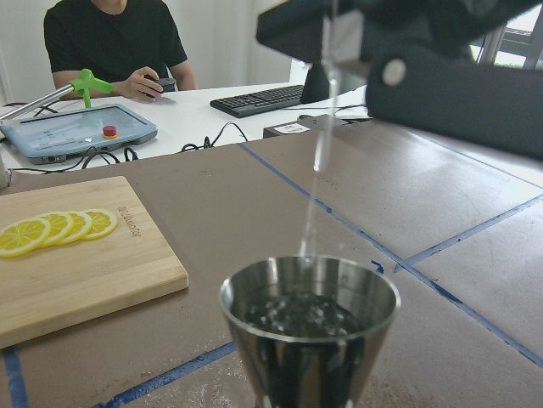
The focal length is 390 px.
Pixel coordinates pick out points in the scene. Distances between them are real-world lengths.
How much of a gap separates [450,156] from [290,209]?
415 mm

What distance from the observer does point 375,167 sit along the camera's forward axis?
2.322ft

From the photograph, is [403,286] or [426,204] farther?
[426,204]

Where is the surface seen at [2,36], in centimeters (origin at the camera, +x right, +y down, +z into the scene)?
(-136.2, -85.6, 198.1)

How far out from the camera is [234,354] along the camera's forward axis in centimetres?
34.1

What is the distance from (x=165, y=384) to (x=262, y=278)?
22.4cm

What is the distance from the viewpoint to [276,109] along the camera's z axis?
4.210ft

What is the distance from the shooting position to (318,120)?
3.358 ft

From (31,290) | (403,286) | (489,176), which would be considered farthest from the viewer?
(489,176)

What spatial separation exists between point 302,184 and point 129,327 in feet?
1.16

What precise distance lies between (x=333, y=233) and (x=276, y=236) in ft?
0.26

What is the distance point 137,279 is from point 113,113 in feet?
2.54

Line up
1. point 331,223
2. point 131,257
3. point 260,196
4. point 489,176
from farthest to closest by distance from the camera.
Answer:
point 489,176
point 260,196
point 331,223
point 131,257

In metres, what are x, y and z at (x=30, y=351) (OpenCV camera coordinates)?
(-0.199, 0.120, 0.324)

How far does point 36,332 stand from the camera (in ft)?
1.09

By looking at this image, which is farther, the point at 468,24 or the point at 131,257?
the point at 131,257

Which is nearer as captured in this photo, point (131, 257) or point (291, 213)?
point (131, 257)

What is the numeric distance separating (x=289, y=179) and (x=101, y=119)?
1.979 feet

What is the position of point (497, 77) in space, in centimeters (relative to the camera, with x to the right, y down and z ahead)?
(3.7, -2.1, 6.5)

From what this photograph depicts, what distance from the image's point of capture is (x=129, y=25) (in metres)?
1.41

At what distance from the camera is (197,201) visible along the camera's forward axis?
0.55 metres

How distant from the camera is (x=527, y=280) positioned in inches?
18.34

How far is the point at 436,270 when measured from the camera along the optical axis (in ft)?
1.53
